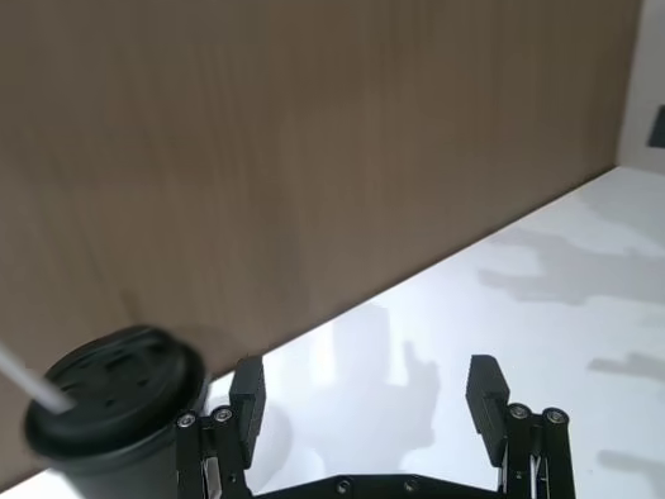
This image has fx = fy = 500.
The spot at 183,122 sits 0.32m from the camera.
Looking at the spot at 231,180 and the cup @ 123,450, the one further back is the spot at 231,180.
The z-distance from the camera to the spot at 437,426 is 0.34m.
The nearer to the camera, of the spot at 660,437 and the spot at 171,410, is the spot at 171,410.
